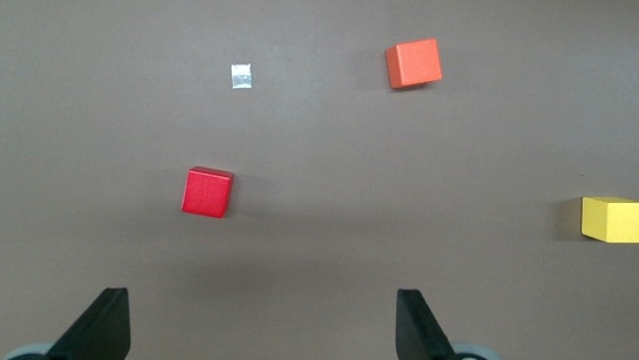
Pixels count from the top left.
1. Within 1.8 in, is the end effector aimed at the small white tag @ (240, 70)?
Nope
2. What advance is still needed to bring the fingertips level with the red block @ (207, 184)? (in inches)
13.9 in
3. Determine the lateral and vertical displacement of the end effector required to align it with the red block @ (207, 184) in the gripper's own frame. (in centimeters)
Left by 8.8 cm, then down by 3.3 cm
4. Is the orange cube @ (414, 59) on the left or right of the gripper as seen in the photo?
Right
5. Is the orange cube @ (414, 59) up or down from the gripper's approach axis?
Up
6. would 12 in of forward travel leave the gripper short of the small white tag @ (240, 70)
Yep
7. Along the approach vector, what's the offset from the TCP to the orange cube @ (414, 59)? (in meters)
0.378 m
